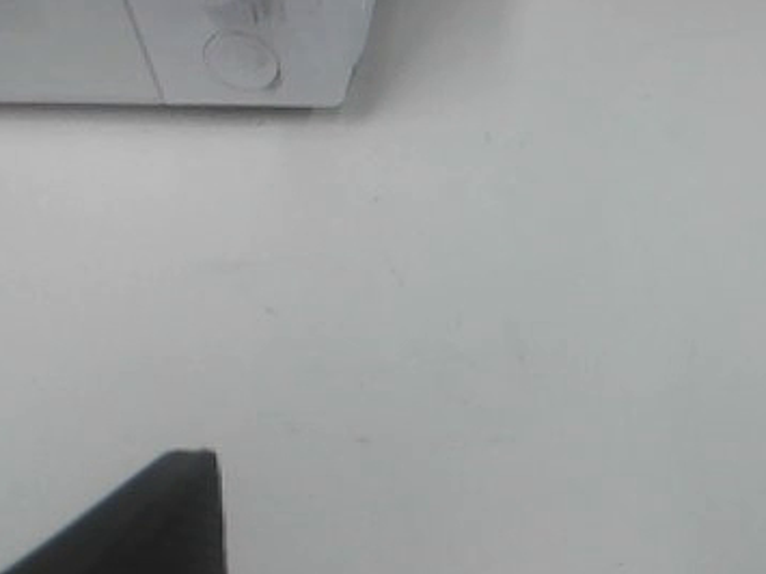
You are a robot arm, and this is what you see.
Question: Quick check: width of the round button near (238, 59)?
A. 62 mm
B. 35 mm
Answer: B

